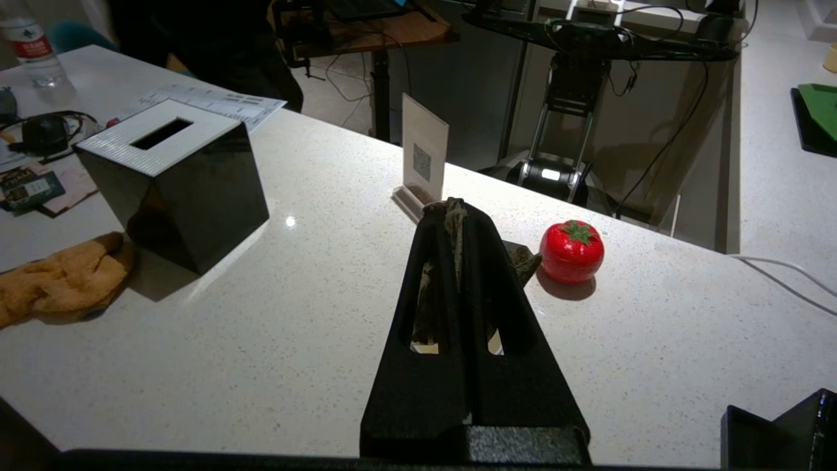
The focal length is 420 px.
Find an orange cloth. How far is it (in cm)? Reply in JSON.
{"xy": [62, 286], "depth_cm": 48.0}
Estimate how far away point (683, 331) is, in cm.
48.6
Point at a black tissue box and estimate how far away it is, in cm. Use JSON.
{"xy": [170, 162], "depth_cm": 45.2}
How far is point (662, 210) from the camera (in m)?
1.59
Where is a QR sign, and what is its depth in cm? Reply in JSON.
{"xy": [422, 159], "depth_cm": 59.2}
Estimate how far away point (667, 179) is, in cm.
158.4
